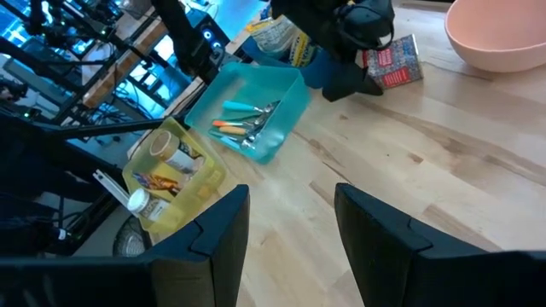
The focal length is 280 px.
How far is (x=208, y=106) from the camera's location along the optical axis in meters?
0.707

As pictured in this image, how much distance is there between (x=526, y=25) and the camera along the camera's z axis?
372mm

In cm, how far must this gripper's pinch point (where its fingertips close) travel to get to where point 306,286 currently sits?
31.1

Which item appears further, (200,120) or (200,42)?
(200,120)

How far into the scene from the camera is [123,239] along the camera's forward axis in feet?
3.940

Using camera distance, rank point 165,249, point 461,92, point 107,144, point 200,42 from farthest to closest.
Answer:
1. point 107,144
2. point 200,42
3. point 461,92
4. point 165,249

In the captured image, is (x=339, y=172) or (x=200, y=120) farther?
(x=200, y=120)

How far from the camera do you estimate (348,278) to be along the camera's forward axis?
349mm

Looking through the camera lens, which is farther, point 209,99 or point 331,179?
point 209,99

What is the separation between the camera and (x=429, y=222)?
0.332m

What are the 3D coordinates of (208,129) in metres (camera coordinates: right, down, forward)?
(-0.152, -0.057, 0.689)

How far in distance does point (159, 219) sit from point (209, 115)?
0.294 metres

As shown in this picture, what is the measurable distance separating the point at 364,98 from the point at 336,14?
0.500 ft

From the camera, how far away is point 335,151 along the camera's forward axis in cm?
45.7

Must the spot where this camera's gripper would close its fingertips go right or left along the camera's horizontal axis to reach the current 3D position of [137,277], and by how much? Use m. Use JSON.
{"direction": "left", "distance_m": 0.027}

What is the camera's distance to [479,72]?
39.2 centimetres

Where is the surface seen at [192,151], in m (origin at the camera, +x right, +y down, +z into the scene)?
(-0.164, -0.002, 0.587)

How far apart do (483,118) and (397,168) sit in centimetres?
12.3

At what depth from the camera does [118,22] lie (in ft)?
6.217

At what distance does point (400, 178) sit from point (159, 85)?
9.570 feet

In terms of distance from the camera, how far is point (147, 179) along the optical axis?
1.778ft

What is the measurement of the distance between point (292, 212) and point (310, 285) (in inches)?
4.35

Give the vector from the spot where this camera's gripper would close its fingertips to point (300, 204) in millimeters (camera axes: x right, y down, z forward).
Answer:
(37, 64, 333)

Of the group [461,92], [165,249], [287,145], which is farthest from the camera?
[287,145]

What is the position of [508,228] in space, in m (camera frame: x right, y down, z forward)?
(0.250, 0.081, 0.290)

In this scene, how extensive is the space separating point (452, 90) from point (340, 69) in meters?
0.163

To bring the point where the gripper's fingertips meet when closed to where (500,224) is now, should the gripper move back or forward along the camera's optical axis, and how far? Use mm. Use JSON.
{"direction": "forward", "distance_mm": 185}
